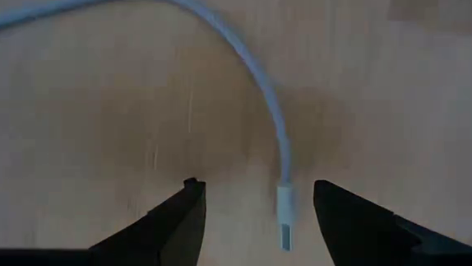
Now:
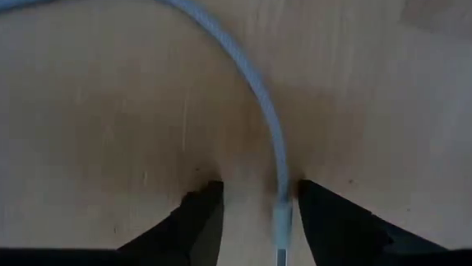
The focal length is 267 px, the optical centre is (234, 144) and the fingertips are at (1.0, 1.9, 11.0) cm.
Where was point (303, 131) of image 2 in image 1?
[302, 123]
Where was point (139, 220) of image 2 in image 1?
[151, 198]
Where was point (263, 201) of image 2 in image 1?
[266, 184]
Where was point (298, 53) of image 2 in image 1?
[294, 54]
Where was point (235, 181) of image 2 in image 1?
[239, 167]
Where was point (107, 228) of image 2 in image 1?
[122, 205]
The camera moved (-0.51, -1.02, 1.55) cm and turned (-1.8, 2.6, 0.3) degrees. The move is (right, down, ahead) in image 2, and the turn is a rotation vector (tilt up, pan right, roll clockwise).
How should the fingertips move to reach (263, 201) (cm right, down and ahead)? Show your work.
Match in image 1: (266, 184)
Lens distortion: small
Without the rotation = (266, 184) rotated by (1.8, -2.6, -0.3) degrees = (254, 175)
Parallax in y = 175 - 201 = -26 px
Pixels from centre = 175 - 144 = 31 px
Depth = (focal length * move down - pixels from centre * move ahead) / parallax = (267 * (-1.02) - 31 * 1.55) / (-26) = (-272.34 - 48.05) / (-26) = -320.39 / (-26) = 12.3 cm
Right of the camera = (x - centre x) * depth / focal length = (263 - 234) * 12.3 / 267 = 1.3 cm
Down from the camera = (y - centre y) * depth / focal length = (201 - 144) * 12.3 / 267 = 2.6 cm
Offset = (right, down, depth) - fingertips = (1.3, 2.6, 12.3) - (1.0, 1.9, 11.0) = (0.3, 0.7, 1.3) cm
Between the fingers? maybe
